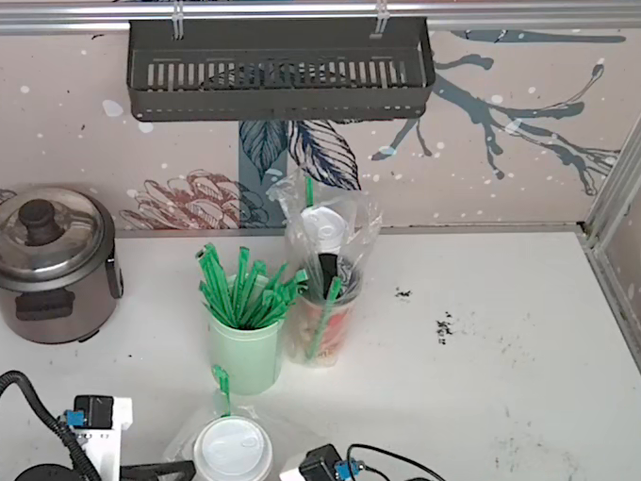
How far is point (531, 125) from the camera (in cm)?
112.2
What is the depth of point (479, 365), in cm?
106.3
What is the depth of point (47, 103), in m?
1.087
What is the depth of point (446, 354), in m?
1.078
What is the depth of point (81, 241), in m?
0.990
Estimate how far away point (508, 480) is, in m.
0.939
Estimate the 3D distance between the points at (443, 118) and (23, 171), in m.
0.709
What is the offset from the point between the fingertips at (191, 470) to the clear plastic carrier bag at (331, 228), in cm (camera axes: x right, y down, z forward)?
18.4, -27.5, 28.6
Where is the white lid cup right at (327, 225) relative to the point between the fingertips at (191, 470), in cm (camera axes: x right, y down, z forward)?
17.9, -27.9, 29.0
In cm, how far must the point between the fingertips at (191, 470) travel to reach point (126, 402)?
11.5
